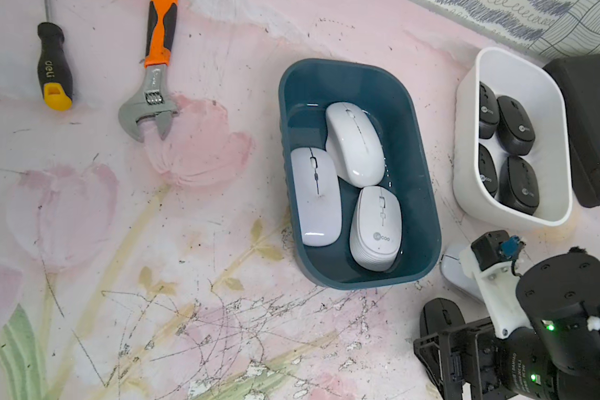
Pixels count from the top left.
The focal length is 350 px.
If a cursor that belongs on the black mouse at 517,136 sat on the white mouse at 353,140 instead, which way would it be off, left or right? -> left
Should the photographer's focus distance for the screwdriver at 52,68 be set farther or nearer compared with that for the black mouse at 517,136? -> nearer
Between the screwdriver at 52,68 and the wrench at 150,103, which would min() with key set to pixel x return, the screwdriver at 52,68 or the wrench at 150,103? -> the screwdriver
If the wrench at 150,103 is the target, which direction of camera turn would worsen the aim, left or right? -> right
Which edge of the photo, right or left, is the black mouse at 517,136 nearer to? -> right
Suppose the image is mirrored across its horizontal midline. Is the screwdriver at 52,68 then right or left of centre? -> left
